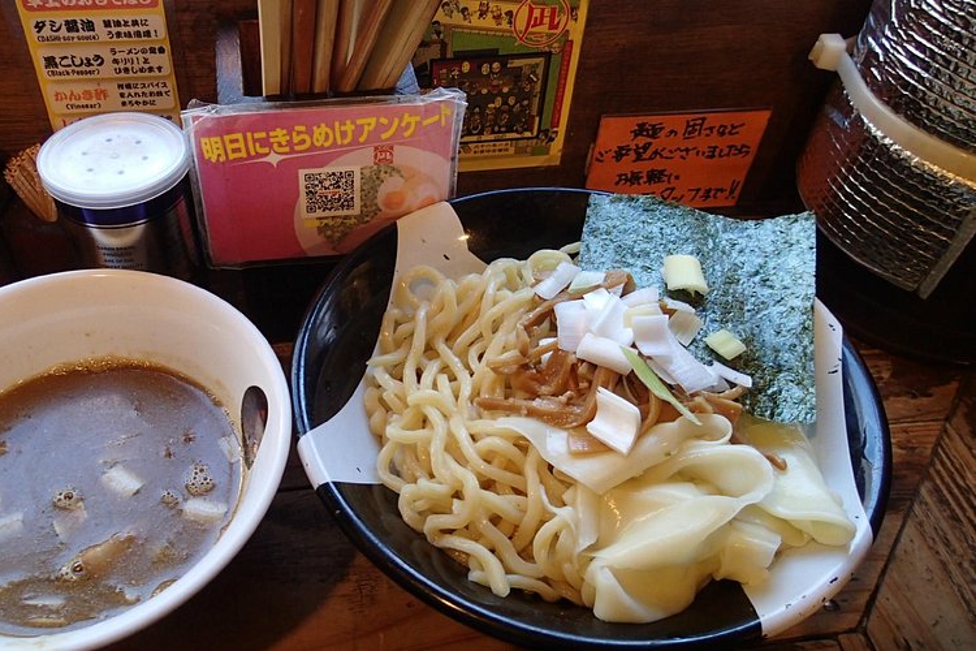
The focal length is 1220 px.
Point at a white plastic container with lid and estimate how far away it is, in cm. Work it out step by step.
Location: (124, 192)
Endpoints: (76, 123), (184, 279)
Size in the image = sqrt((184 - 76)**2 + (279 - 123)**2) = 190 px
True size ~ 7.9 cm
Depth = focal length * true size / size in the image = 1220 * 7.9 / 190 = 50.7 cm
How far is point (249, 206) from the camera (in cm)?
52.0
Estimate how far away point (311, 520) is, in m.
0.51
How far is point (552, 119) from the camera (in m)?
0.59
